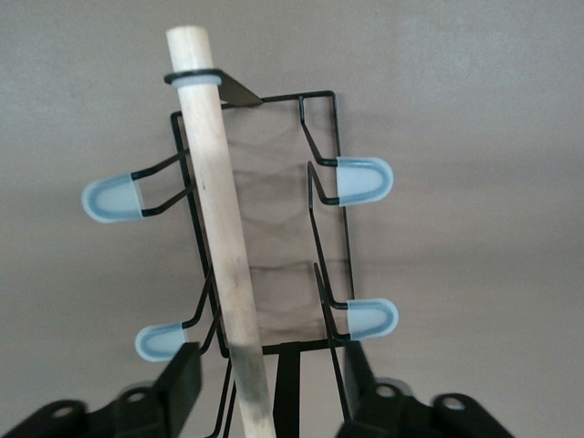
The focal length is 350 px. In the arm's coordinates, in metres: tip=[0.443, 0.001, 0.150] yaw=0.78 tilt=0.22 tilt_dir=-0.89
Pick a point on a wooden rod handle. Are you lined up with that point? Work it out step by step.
Wooden rod handle: at (189, 47)
Spot straight below the gripper: (272, 356)
Gap right in the picture ~ -0.019 m
Gap up in the picture ~ 0.129 m
Picture right, in the arm's axes = (cos(yaw), sin(yaw)) = (cos(0.78), sin(0.78)) = (0.711, 0.703)
Picture up, in the arm's axes = (-sin(yaw), cos(yaw)) = (-0.703, 0.711)
Move = gap right * picture right + gap up * picture up = -0.019 * (0.711, 0.703) + 0.129 * (-0.703, 0.711) = (-0.104, 0.078) m
Target = tip + move = (0.443, 0.001) + (-0.104, 0.078) = (0.339, 0.079) m
Distance to move = sqrt((-0.104)**2 + 0.078**2) = 0.130 m
Lined up (within 0.02 m)? 0.130 >= 0.02, so no
